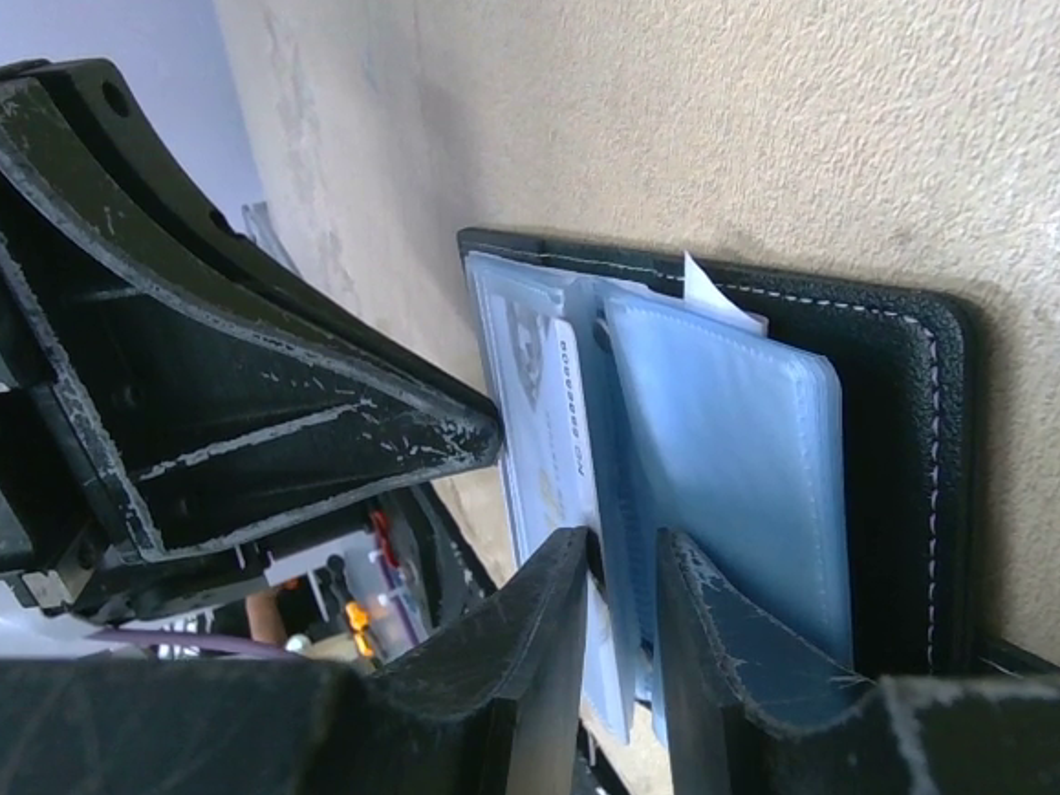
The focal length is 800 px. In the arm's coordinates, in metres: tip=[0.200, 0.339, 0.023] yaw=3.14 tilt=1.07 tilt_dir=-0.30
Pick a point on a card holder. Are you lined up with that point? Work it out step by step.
Card holder: at (890, 334)
Spot straight below the gripper: (628, 547)
Offset right in the picture ≈ 0.044 m
Offset up in the picture ≈ 0.061 m
Picture right, in the arm's axes = (cos(yaw), sin(yaw)) = (cos(3.14), sin(3.14)) = (-1.000, 0.002)
Picture up, in the arm's axes = (-sin(yaw), cos(yaw)) = (-0.002, -1.000)
Move = offset right * picture right + offset up * picture up = 0.044 * (-1.000, 0.002) + 0.061 * (-0.002, -1.000) = (-0.044, -0.061) m
New position = tip + move = (0.200, 0.339) + (-0.044, -0.061) = (0.156, 0.278) m
Distance to move = sqrt((-0.044)^2 + (-0.061)^2) = 0.075 m
Lined up (within 0.02 m)? 0.075 >= 0.02, so no
